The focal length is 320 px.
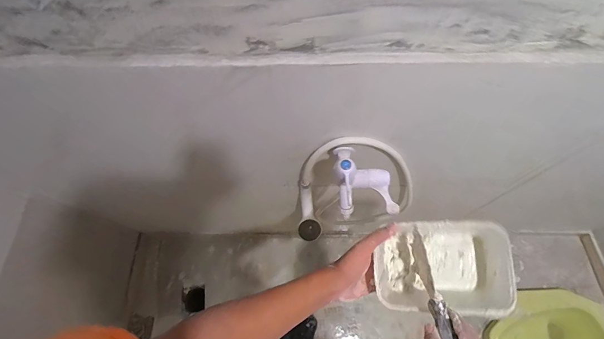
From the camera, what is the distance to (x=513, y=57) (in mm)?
423

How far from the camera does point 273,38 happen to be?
0.403 metres

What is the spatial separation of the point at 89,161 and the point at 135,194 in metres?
0.256

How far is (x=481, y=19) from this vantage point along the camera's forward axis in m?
0.374

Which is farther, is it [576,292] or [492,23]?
[576,292]

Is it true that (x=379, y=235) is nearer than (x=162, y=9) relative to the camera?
No

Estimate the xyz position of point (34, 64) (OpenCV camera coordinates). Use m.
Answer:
(-0.379, -0.149, 0.450)

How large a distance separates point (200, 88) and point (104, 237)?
3.315 ft

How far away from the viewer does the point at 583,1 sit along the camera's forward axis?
35.3 centimetres

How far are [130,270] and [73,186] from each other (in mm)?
516

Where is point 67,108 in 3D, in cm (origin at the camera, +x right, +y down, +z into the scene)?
(-49.4, -12.9, 66.7)

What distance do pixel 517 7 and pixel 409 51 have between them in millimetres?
120

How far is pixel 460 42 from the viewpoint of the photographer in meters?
0.403

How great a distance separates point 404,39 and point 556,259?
1.359 m

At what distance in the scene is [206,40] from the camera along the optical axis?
40.6 cm

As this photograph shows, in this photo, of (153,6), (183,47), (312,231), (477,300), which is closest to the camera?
(153,6)

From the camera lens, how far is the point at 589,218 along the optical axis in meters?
1.207

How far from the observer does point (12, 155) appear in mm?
767

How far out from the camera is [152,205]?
3.964 ft

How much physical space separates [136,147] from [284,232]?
0.699 metres

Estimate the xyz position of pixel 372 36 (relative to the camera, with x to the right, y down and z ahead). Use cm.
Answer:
(8.8, -16.4, 39.5)

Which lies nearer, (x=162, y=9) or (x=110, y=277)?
(x=162, y=9)

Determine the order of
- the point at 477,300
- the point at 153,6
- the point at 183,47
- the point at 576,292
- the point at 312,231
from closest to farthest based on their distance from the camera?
the point at 153,6
the point at 183,47
the point at 477,300
the point at 312,231
the point at 576,292
